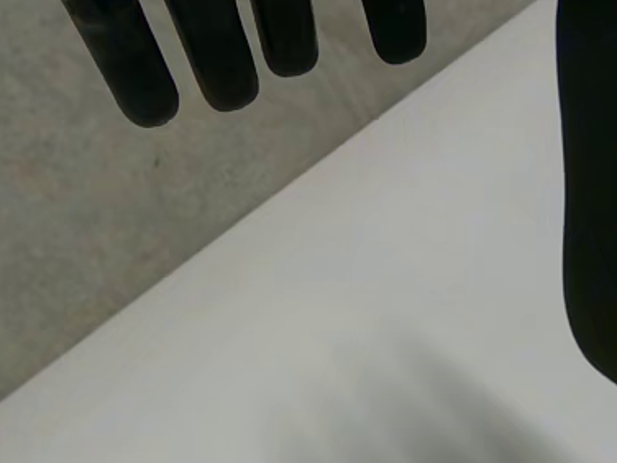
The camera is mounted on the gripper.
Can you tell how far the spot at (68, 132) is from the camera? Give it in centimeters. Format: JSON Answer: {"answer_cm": 63.5}
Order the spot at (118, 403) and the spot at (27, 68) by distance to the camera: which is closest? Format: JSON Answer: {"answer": "spot at (118, 403)"}
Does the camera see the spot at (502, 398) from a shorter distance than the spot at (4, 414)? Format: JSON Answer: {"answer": true}
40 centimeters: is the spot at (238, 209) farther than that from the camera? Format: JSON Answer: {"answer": true}
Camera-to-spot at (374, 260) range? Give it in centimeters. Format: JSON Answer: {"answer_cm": 46.3}
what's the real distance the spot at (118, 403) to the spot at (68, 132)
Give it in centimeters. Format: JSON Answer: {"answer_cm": 27.0}
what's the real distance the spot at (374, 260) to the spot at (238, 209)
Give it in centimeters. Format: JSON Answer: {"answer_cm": 27.1}
